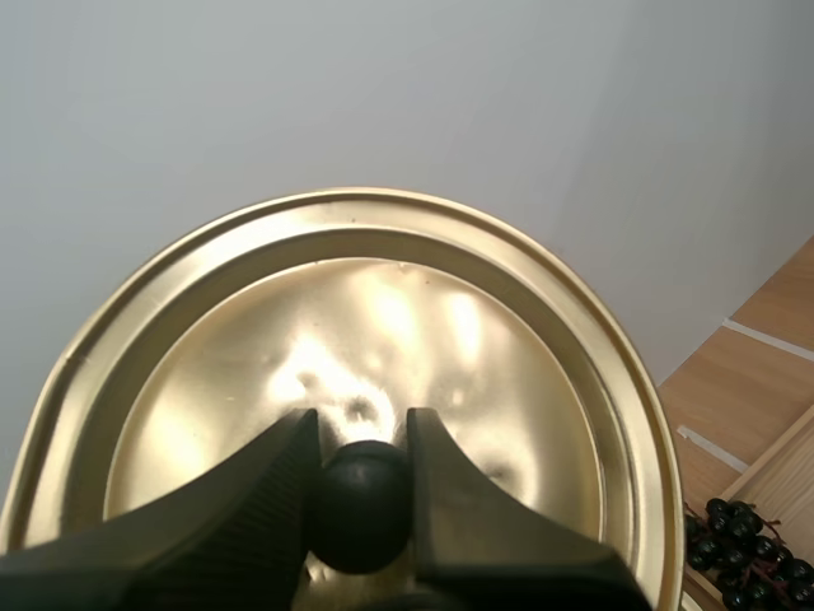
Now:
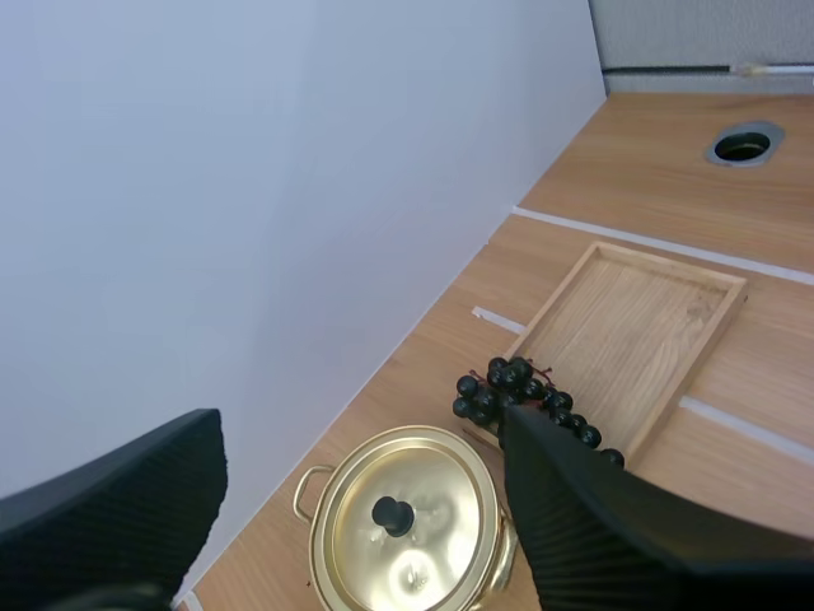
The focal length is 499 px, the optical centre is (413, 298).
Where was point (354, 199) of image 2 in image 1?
hidden
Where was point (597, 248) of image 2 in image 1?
out of view
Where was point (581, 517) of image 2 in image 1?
on the gripper
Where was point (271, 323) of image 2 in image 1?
hidden
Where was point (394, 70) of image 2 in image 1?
[636, 202]
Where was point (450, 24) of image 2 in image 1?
[694, 155]
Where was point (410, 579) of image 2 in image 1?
out of view
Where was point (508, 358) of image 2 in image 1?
[727, 499]
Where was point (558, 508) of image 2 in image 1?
on the gripper
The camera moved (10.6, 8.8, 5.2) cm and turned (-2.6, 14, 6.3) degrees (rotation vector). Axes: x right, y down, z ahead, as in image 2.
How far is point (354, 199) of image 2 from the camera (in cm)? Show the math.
In image 1: hidden, so can't triangulate
Depth by eye ≈ 51.7 cm
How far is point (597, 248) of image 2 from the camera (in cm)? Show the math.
In image 1: out of view, so can't triangulate
Depth by eye ≈ 56.3 cm
